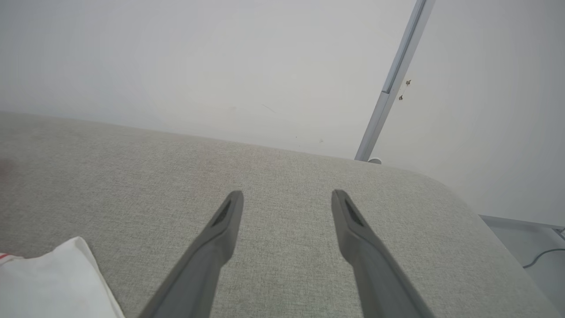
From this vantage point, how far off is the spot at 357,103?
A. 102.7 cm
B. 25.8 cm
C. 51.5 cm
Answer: C
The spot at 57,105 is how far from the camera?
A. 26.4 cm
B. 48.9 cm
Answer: B
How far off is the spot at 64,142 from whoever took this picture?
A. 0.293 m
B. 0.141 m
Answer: A
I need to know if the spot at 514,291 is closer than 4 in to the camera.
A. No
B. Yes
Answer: A
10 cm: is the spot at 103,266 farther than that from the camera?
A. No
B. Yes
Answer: B
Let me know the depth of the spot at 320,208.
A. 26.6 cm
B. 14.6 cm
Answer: A
